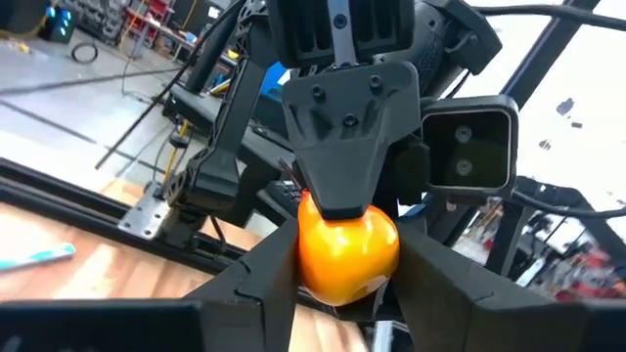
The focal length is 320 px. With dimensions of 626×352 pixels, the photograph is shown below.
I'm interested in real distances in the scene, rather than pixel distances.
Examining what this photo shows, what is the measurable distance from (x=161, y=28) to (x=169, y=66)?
0.529 m

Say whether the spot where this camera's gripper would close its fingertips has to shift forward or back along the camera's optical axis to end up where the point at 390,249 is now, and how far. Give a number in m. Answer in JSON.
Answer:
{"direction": "back", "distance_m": 0.024}

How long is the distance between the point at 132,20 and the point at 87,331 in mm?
5518

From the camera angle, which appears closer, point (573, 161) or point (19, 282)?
point (19, 282)

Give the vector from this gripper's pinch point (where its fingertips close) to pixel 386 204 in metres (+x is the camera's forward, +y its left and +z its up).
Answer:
(0.062, -0.028, 0.005)

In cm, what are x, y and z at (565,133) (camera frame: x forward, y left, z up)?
(355.9, -284.2, 51.7)

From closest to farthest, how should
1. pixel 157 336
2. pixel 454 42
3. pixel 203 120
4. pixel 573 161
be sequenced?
pixel 157 336 < pixel 454 42 < pixel 203 120 < pixel 573 161

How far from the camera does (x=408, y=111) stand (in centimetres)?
13.1

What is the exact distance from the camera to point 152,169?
246.1cm

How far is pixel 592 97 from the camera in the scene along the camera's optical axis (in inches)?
132.07

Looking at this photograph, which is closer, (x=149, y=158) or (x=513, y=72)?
(x=513, y=72)

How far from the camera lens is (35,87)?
2.579 metres

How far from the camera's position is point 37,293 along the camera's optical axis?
33.1 centimetres

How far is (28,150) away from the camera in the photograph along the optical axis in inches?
20.88

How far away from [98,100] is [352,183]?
367.9 centimetres

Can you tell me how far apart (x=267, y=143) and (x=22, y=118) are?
2265 millimetres

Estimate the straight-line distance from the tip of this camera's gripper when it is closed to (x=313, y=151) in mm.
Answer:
31

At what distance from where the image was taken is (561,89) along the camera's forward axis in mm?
3506

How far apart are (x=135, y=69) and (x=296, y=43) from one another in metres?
5.018

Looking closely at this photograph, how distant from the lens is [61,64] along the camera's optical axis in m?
3.325

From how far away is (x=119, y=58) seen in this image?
4.364 metres

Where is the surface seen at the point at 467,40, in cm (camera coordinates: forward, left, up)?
(19.6, -9.5, 8.7)

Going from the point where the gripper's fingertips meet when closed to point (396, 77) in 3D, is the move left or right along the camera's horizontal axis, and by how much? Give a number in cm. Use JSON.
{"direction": "right", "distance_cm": 2.3}

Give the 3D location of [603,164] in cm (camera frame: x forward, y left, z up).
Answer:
(339.7, -312.6, 15.3)

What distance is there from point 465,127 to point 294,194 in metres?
0.598

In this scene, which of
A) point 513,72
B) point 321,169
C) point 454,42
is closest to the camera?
point 321,169

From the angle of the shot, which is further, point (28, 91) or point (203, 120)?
point (28, 91)
